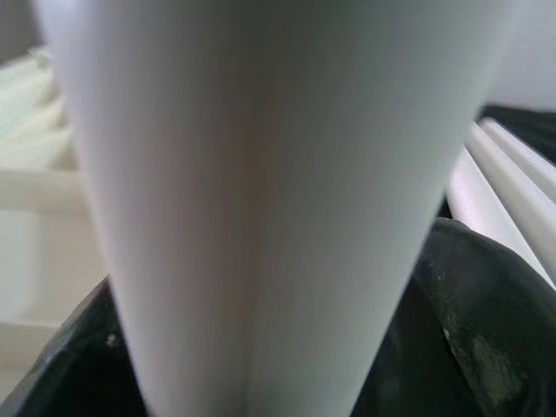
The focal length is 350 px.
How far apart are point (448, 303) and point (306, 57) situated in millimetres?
51

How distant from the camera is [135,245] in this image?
59 mm

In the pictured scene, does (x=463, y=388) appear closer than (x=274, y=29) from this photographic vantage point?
No

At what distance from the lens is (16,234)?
0.900 ft

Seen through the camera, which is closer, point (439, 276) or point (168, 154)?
point (168, 154)

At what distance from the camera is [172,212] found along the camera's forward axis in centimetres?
5.1

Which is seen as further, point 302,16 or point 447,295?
point 447,295

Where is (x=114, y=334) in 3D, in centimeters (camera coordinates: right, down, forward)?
(-2.9, 2.3, 6.1)

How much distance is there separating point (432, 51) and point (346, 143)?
32 millimetres

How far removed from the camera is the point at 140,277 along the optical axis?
60 millimetres

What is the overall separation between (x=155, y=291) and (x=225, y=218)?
20 mm

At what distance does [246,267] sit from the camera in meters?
0.053

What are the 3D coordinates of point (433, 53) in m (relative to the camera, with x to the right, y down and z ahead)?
(0.030, -0.030, 0.068)

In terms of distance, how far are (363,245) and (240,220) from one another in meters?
0.023

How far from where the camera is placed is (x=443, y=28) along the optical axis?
7.1 cm

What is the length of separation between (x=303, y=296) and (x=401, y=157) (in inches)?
1.16

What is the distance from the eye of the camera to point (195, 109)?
44 mm

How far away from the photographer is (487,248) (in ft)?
0.222

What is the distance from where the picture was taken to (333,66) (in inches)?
1.68

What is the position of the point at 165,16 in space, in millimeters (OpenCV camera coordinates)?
(-13, -22, 41)
